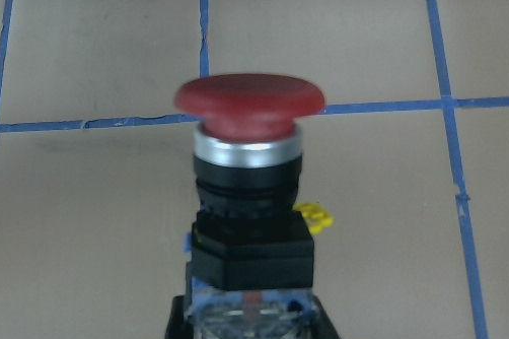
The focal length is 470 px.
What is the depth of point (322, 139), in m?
0.465
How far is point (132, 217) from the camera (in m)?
0.471
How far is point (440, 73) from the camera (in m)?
0.467
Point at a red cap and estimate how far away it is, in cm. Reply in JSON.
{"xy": [242, 108], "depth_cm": 12.1}
